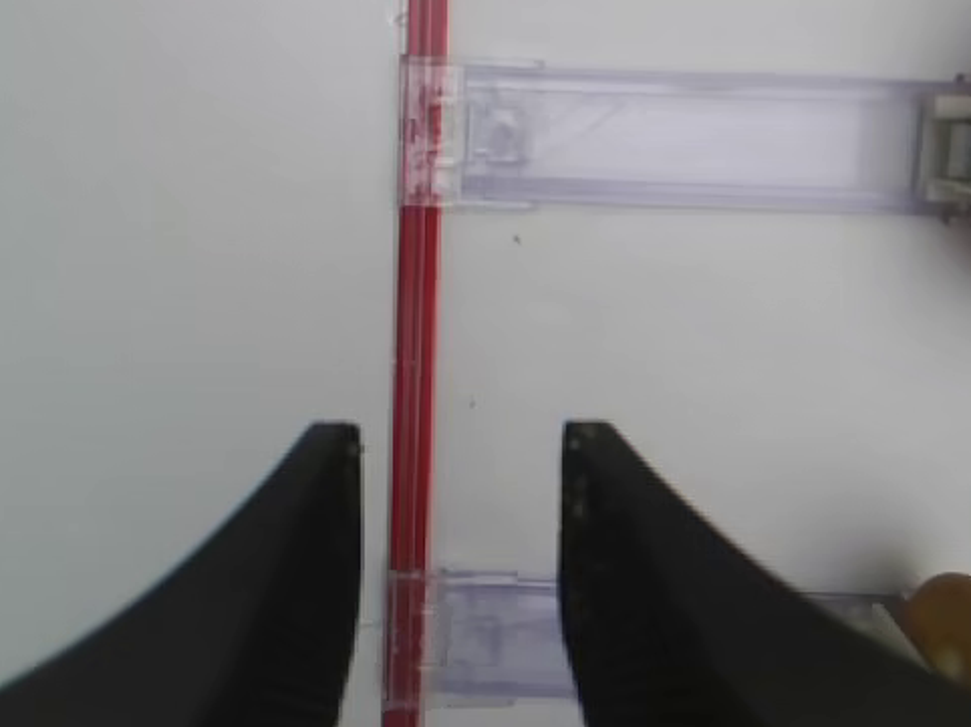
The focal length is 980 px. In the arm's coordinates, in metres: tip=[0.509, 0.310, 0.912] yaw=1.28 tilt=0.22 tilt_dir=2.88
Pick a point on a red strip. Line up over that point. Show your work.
Red strip: at (418, 232)
Going straight down, the gripper lands at: (457, 288)
Error right in the picture ≈ -0.010 m
Error up in the picture ≈ 0.015 m
Picture right, in the arm's axes = (cos(yaw), sin(yaw)) = (cos(1.28), sin(1.28)) = (0.287, 0.958)
Picture up, in the arm's axes = (-sin(yaw), cos(yaw)) = (-0.958, 0.287)
Move = error right * picture right + error up * picture up = -0.010 * (0.287, 0.958) + 0.015 * (-0.958, 0.287) = (-0.017, -0.005) m
New position = tip + move = (0.509, 0.310) + (-0.017, -0.005) = (0.492, 0.305) m
Length of the move = sqrt((-0.017)^2 + (-0.005)^2) = 0.018 m
Lined up to begin with (within 0.02 m)? 0.018 < 0.02, so yes
